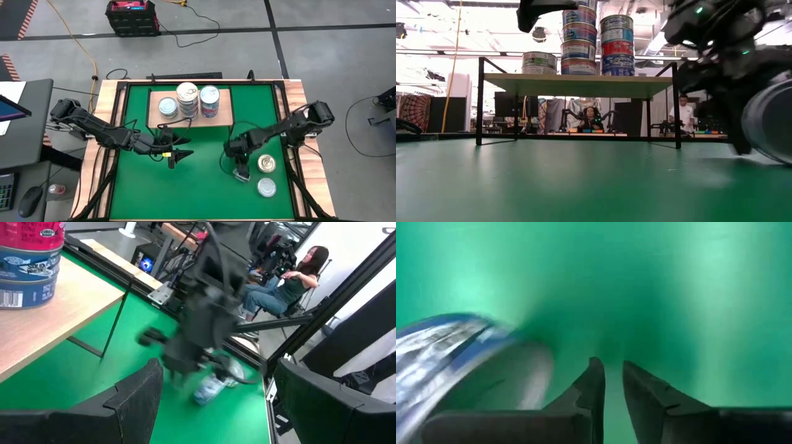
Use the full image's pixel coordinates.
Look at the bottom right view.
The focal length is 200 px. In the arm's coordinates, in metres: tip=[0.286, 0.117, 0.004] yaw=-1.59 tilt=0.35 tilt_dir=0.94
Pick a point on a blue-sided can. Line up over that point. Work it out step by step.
Blue-sided can: pixel (451, 358)
Going straight down, the gripper lands at: (618, 367)
Gap right in the picture ≈ -0.052 m
Gap up in the picture ≈ 0.015 m
Picture right, in the arm's axes = (cos(yaw), sin(yaw)) = (cos(-1.59), sin(-1.59)) = (-0.019, -1.000)
Picture up, in the arm's axes = (-sin(yaw), cos(yaw)) = (1.000, -0.019)
Move = gap right × picture right + gap up × picture up = -0.052 × (-0.019, -1.000) + 0.015 × (1.000, -0.019) = (0.016, 0.052) m
Target = tip + move = (0.286, 0.117) + (0.016, 0.052) = (0.302, 0.169) m
Length of the move = √(0.016² + 0.052²) = 0.054 m
Already lined up (within 0.02 m)? 0.054 ≥ 0.02, so no
